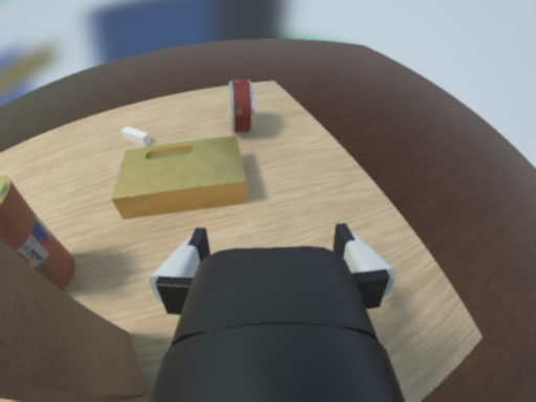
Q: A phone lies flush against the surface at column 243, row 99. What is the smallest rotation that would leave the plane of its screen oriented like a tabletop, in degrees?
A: 51°
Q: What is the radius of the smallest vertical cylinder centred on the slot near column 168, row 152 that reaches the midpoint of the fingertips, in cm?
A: 21 cm
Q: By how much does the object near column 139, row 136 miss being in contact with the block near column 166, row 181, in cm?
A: 6 cm
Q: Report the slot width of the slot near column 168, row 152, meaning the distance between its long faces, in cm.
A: 2 cm
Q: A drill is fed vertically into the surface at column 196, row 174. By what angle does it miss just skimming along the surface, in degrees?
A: 90°
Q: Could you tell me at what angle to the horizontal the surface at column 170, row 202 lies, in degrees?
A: 90°
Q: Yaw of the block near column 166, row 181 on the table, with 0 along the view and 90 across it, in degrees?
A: 73°
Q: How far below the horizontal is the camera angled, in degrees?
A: 49°
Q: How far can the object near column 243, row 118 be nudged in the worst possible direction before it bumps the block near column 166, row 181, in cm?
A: 4 cm
